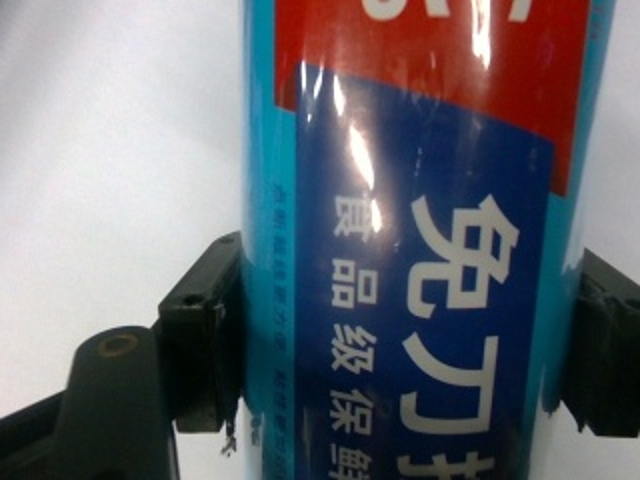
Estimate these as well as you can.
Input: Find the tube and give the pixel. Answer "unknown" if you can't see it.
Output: <415, 301>
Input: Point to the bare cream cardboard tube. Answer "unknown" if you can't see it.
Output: unknown
